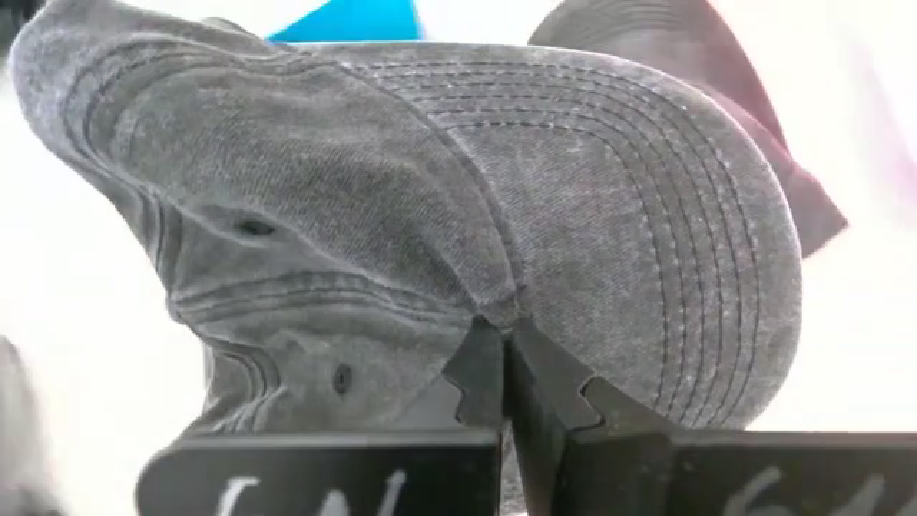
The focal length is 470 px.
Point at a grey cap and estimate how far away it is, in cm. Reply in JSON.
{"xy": [370, 192], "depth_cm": 10.8}
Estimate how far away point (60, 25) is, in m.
0.11
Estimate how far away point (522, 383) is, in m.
0.08
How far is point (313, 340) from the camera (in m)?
0.13
